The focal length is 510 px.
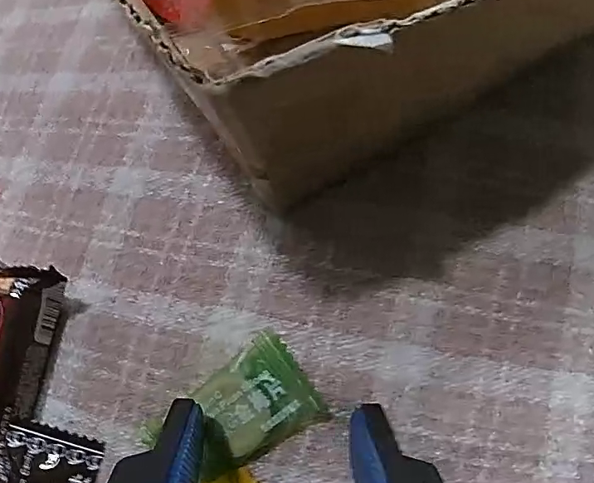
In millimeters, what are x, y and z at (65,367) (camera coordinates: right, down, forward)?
(-71, 38, 142)

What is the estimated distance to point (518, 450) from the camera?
0.116 m

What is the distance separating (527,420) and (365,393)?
0.044 meters

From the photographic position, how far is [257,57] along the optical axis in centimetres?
15.3

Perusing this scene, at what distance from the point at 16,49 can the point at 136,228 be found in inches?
4.72

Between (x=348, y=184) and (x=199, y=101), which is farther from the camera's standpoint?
(x=348, y=184)

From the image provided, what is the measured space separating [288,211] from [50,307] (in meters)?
0.077

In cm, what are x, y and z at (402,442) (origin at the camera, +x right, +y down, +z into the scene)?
(2.8, 5.1, 12.2)

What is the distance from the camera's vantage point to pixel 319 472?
12.2 cm

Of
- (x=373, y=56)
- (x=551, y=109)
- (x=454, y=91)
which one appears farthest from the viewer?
(x=551, y=109)

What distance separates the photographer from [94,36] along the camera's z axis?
7.36 inches

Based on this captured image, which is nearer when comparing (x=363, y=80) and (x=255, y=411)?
(x=363, y=80)

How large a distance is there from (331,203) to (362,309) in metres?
0.032

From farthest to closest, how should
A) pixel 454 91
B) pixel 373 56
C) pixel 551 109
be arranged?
pixel 551 109 > pixel 454 91 > pixel 373 56

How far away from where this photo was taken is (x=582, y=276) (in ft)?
0.423

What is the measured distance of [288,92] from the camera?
9.5 centimetres

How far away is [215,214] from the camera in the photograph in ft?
0.499

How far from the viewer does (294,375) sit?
0.128 meters

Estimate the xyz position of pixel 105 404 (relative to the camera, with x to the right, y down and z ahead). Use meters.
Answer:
(-0.056, 0.047, 0.136)

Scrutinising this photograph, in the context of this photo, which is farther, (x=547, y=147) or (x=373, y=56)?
(x=547, y=147)

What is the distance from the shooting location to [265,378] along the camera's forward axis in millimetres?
129

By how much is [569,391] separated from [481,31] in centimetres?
9.3

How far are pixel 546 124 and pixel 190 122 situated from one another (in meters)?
0.115
